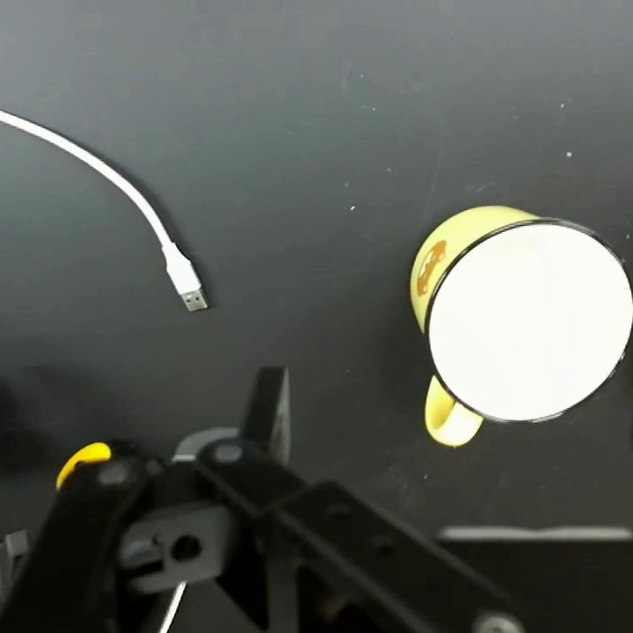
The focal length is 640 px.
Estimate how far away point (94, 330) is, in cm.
37.2
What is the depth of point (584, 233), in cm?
27.9
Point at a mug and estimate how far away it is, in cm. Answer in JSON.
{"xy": [522, 297], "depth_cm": 28.7}
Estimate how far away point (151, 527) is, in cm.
10.5
